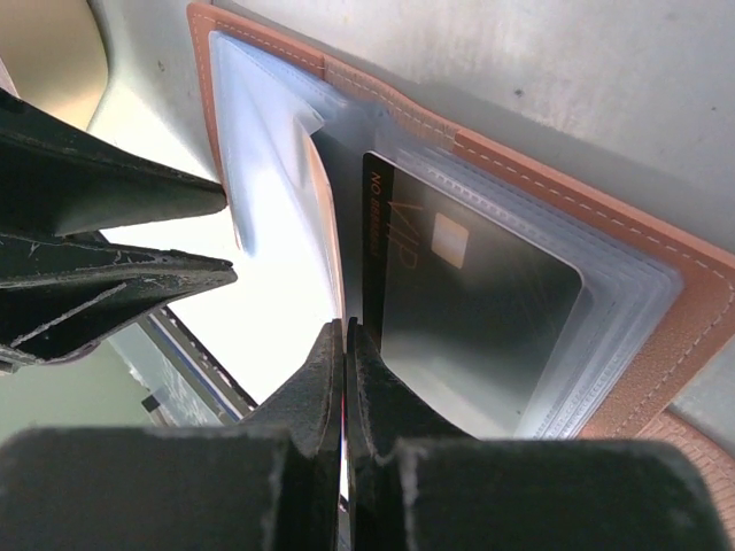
What's the straight distance from the spot at pixel column 633, row 357 over to the black card located at column 481, row 299?
=> The distance of the spot at pixel column 633, row 357 from the black card located at column 481, row 299 is about 3.4 cm.
Calculate the distance from the spot at pixel column 604, row 79 to the spot at pixel column 287, row 45.
=> From the spot at pixel column 604, row 79 to the spot at pixel column 287, row 45 it is 8.2 cm.
How far away from the viewer does the holder located at column 664, row 270 sit?
=> The holder located at column 664, row 270 appears at a camera distance of 8.6 cm.
Estimate the camera's range to the black card located at column 481, row 299.
=> The black card located at column 481, row 299 appears at a camera distance of 11.9 cm.
